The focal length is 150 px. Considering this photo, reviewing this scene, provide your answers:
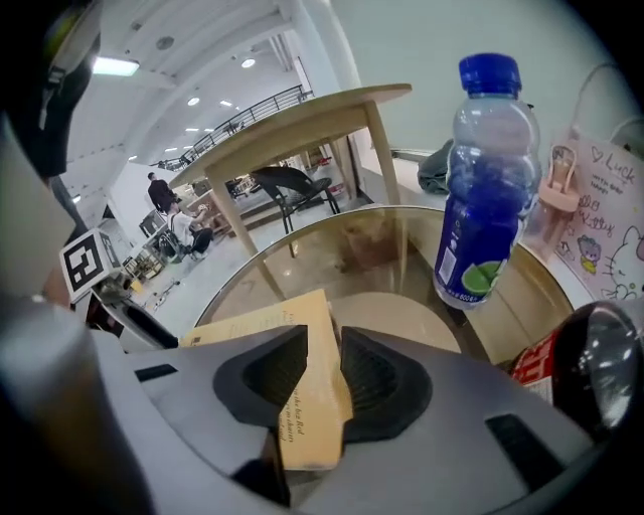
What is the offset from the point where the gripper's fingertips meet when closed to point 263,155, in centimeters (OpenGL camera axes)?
(-16.7, 34.3, -27.9)

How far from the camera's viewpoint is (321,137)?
384mm

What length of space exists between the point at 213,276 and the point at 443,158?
2420 millimetres

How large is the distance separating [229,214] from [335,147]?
1.411 meters

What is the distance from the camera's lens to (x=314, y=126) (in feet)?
1.112

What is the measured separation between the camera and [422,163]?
1.496ft

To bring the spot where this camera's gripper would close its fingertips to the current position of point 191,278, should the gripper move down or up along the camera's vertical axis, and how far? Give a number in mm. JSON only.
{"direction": "down", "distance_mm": 338}

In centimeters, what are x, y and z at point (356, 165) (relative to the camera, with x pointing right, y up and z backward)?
(38.1, 99.3, -154.3)

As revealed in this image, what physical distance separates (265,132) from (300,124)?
3.63 inches

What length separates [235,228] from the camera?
0.556m

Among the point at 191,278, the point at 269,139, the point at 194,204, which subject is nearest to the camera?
the point at 269,139

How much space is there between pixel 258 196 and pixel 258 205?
71.1cm

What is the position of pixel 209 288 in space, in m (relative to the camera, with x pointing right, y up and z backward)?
(-1.395, -0.421, -1.615)

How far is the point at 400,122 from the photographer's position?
0.644 meters

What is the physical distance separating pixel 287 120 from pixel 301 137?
0.074 meters

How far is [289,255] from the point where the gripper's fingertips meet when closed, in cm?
26.9

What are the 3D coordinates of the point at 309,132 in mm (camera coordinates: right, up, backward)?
(-36, 337, -354)

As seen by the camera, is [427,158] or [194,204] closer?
[427,158]

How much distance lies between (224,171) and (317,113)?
1.023 feet

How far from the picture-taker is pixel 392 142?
0.854 m

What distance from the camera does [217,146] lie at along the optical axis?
0.295 m

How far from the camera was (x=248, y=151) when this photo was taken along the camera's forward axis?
1.154ft

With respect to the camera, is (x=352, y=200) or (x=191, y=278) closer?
(x=352, y=200)

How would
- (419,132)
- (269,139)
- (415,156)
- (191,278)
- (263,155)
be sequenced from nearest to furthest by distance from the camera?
1. (269,139)
2. (263,155)
3. (419,132)
4. (415,156)
5. (191,278)

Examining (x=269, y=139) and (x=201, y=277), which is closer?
(x=269, y=139)

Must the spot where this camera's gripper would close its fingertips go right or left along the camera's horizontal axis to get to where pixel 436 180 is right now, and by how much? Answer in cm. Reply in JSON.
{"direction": "right", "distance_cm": 38.1}

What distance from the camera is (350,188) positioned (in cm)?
166.0
